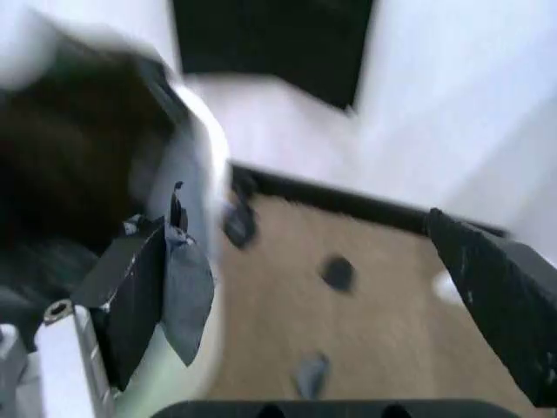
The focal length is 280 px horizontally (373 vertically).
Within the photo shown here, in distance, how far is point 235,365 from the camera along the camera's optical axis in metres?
0.447

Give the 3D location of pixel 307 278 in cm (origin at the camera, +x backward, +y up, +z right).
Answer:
(-54.1, -9.6, 6.4)

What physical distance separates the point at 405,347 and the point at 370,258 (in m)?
0.144

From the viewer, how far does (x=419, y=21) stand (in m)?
0.401

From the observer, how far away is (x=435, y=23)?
0.397m

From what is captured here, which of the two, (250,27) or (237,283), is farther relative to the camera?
(237,283)

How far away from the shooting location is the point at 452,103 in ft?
1.461

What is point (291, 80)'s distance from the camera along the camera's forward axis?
457 mm

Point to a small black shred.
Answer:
[187,286]

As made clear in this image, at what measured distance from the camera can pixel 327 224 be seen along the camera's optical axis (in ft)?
2.018

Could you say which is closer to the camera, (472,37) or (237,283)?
(472,37)

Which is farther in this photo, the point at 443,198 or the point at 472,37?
the point at 443,198

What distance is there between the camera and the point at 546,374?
6.8 cm

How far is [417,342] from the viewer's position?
0.476 metres

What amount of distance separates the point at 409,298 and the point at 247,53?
434 millimetres

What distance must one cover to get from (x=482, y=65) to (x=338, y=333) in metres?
0.382

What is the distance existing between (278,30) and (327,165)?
220 mm

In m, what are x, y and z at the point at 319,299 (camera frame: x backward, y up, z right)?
(-0.518, -0.121, 0.084)
